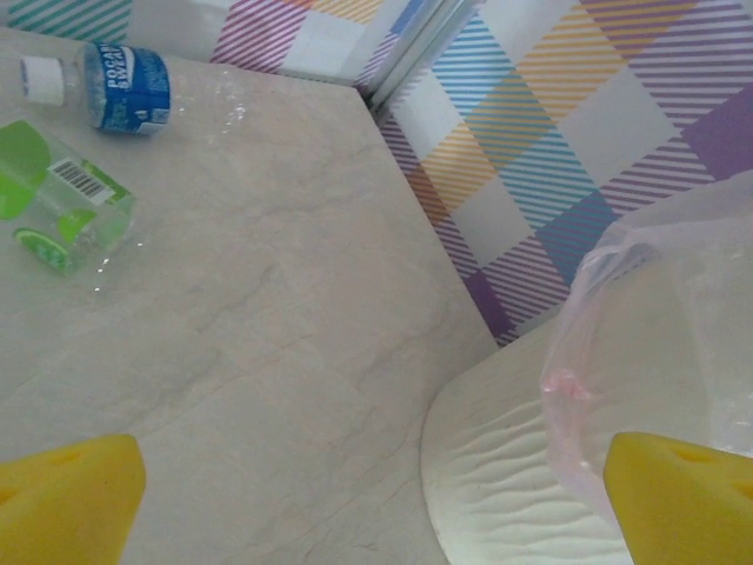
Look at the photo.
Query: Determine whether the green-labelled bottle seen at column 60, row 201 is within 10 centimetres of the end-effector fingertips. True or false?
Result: false
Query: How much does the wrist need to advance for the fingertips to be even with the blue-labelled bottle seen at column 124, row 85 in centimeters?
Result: 29.5 centimetres
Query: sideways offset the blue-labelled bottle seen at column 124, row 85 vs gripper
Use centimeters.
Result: 17.9 centimetres to the left
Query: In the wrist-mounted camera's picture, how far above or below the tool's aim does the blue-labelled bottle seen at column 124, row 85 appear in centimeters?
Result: 5.6 centimetres up
